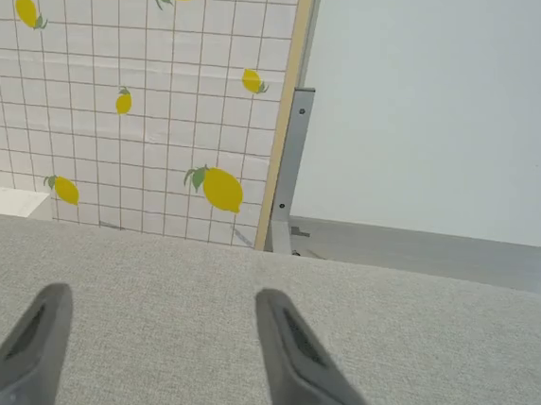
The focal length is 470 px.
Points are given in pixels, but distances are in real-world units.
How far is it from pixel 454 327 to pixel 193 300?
8.02 inches

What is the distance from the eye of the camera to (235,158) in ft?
2.996

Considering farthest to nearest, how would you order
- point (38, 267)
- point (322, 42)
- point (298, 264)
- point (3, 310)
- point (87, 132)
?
point (322, 42) > point (87, 132) > point (298, 264) > point (38, 267) > point (3, 310)

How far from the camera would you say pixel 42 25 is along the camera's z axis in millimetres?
802

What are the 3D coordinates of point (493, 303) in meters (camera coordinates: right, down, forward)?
(0.187, 0.089, 0.450)

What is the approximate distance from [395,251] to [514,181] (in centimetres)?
27.3

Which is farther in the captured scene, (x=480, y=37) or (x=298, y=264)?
(x=480, y=37)

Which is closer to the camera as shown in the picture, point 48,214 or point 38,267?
point 38,267

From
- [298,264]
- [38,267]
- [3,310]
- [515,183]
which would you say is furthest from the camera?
[515,183]

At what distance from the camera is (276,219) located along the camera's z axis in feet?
3.741

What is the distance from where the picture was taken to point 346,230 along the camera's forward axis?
118.9cm

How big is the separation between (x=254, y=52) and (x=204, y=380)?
0.663 m

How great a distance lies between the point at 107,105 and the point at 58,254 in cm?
55.4

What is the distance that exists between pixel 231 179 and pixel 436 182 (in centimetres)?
47.3

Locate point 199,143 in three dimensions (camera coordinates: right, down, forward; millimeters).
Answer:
(-134, -112, 901)

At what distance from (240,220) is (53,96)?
0.444m

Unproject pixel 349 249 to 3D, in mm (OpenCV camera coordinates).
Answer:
(185, 117, 1205)

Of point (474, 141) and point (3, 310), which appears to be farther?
point (474, 141)

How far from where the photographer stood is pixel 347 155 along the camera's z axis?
43.75 inches

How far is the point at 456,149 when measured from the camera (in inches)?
43.71

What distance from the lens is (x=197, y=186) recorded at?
0.937 m

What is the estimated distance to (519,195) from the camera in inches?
45.51

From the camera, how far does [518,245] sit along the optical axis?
3.965 feet
